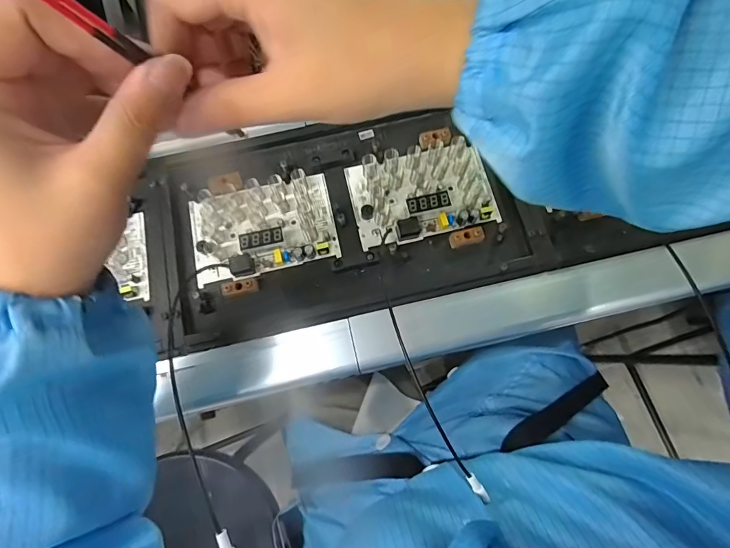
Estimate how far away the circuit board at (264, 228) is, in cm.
38.1
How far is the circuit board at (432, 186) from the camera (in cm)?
38.2
